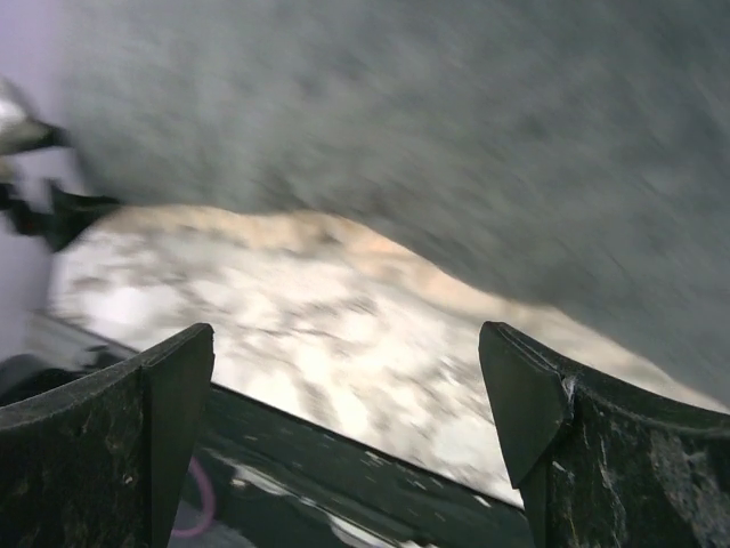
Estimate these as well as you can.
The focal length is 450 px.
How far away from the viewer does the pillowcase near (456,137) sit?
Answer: The pillowcase near (456,137) sits about 19.0 cm away.
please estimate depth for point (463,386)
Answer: The camera is 33.1 cm from point (463,386).
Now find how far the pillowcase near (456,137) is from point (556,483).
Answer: About 14.0 cm, straight-line.
